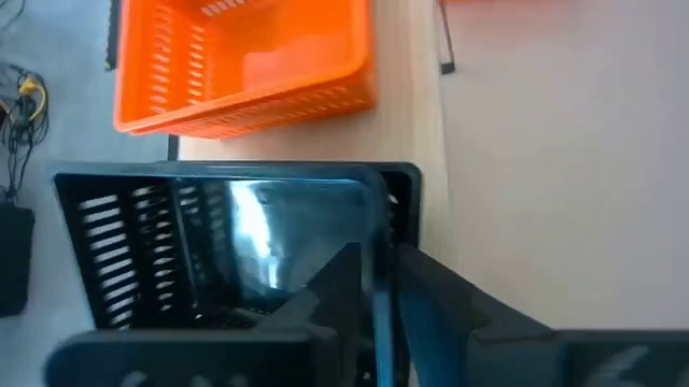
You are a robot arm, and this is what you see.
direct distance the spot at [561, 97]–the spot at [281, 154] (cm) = 26.6
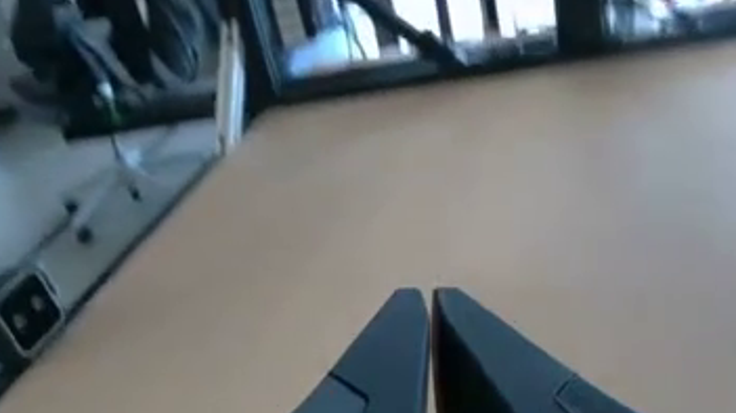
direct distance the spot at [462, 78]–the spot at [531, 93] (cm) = 10.6
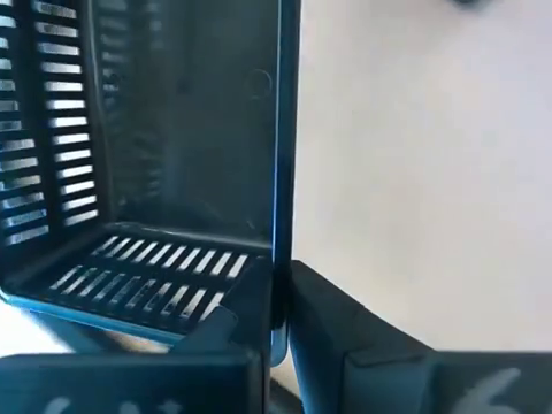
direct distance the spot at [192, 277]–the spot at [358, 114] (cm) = 13.3
